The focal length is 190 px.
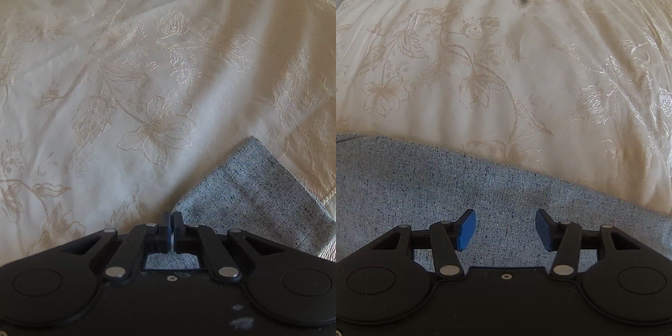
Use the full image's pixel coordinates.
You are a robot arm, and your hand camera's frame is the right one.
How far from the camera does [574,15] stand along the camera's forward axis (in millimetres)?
261

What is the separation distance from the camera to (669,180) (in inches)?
9.36

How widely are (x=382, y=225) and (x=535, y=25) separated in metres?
0.36

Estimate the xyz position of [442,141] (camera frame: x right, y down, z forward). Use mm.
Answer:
(-73, -31, 218)

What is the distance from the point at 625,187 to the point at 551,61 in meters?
0.21

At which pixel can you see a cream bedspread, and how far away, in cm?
[506, 77], 23.2 cm

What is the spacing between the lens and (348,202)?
174 millimetres

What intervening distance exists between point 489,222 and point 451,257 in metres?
0.13

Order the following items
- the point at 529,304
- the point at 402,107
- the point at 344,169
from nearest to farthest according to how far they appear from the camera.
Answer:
the point at 529,304 < the point at 344,169 < the point at 402,107

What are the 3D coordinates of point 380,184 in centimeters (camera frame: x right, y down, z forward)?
(-13.5, 1.8, 18.0)

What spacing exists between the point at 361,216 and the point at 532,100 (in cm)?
25.1

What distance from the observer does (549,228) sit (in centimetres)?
10.7

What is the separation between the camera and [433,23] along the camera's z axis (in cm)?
23.7

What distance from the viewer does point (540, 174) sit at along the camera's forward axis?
0.663 feet

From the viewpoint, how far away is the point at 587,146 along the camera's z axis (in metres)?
0.23

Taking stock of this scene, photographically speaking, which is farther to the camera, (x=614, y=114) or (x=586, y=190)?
(x=614, y=114)

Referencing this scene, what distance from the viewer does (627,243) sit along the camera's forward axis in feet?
0.25

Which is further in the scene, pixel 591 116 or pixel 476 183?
pixel 591 116
